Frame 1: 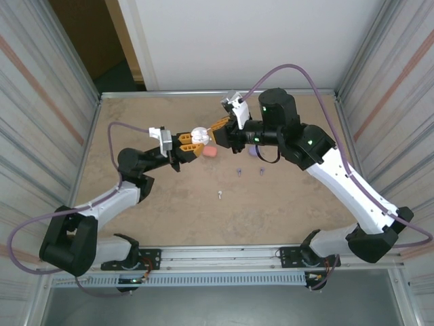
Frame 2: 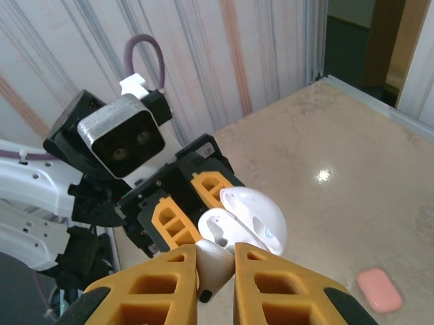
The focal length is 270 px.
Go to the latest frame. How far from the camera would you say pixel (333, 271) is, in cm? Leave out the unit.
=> 44.5
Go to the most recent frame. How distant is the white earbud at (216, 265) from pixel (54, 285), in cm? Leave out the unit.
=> 62.1
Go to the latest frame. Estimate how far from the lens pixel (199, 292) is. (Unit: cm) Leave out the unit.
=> 8.4
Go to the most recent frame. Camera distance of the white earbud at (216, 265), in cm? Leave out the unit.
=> 8.6
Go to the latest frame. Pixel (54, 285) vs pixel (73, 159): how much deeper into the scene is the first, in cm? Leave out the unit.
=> 32.6
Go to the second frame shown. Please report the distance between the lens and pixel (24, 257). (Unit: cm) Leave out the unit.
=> 38.5
